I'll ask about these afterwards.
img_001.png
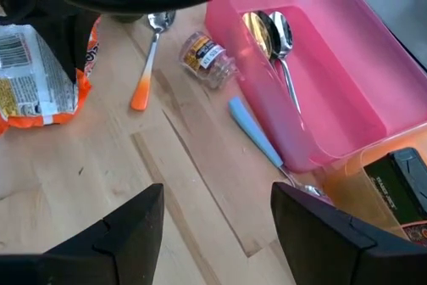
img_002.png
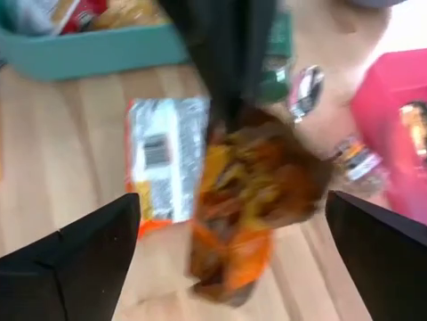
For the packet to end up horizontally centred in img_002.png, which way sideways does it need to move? right
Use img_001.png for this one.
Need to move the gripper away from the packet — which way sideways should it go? right
